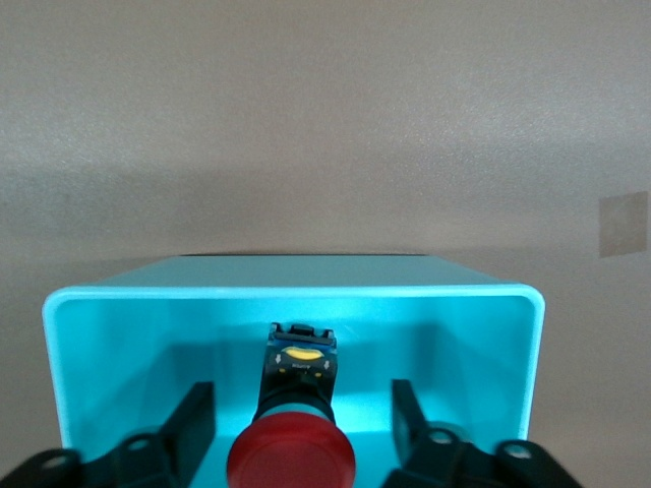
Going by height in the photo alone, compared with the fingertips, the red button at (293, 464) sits lower.
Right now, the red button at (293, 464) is 0.06m from the gripper tips.
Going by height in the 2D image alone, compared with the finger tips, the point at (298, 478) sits lower.
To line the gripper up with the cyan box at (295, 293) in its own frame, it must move 0.05m up.
